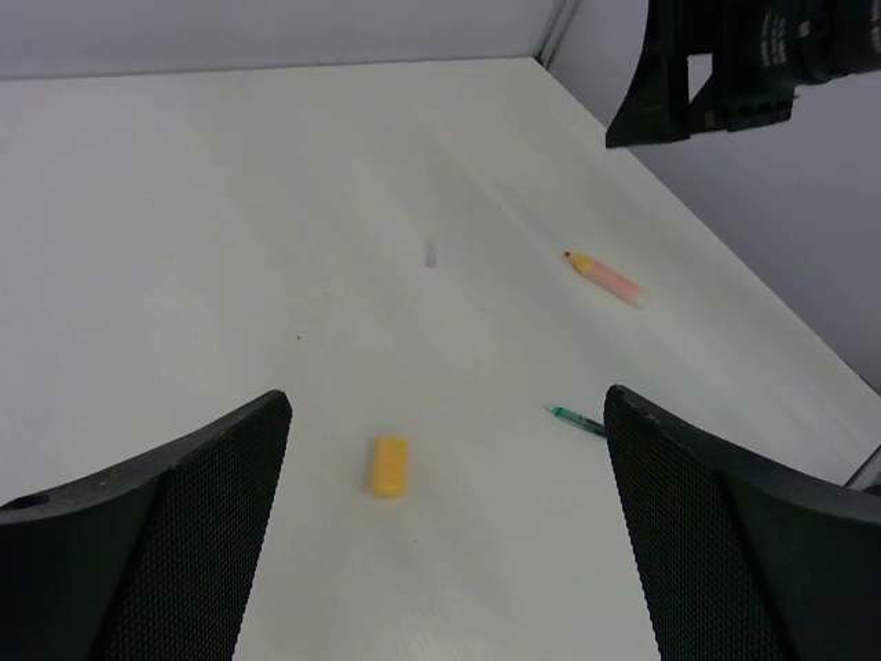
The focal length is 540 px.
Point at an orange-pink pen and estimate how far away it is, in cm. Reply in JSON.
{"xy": [585, 265], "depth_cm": 57.2}
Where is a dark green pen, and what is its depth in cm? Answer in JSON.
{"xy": [565, 413], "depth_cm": 45.2}
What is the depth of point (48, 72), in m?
0.523
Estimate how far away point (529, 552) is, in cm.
37.7
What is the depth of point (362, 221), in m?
0.518
